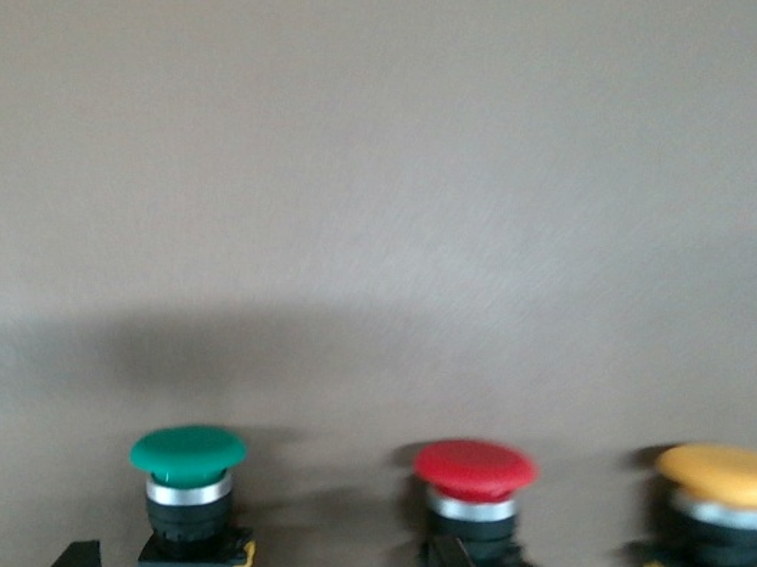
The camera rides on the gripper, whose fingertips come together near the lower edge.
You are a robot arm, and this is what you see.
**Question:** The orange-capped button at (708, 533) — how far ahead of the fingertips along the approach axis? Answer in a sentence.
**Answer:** In the pointing direction, the distance still to close between the jaws and the orange-capped button at (708, 533) is 1.3 centimeters.

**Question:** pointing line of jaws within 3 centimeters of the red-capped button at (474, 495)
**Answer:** no

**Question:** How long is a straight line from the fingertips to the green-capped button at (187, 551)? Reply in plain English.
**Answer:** Distance from the fingertips to the green-capped button at (187, 551): 3.6 centimeters.

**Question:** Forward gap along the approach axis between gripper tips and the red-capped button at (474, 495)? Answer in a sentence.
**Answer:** Counting only the direction the gripper points, the red-capped button at (474, 495) is ahead of the jaw tips by 1.5 centimeters.

